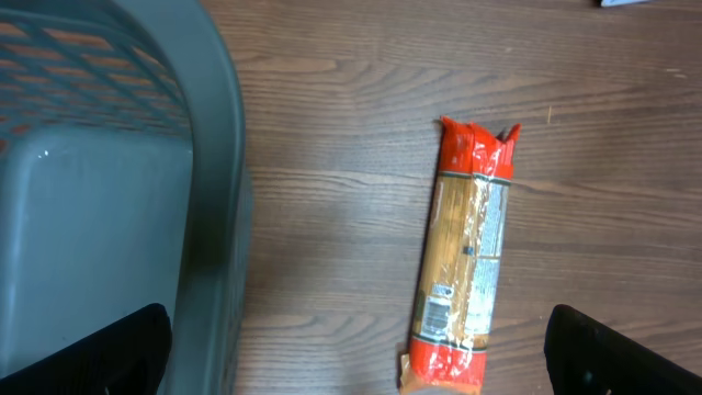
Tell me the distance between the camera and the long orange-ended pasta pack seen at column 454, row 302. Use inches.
Approximately 14.8 inches.
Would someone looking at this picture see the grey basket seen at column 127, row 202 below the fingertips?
No.
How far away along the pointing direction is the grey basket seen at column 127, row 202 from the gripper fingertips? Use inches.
Approximately 9.9 inches.
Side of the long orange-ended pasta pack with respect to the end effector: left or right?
Right.
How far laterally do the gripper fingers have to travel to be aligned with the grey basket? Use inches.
9.0 inches left.
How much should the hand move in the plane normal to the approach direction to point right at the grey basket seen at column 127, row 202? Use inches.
9.0 inches left, 3.6 inches down.
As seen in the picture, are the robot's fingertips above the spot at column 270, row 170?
No.
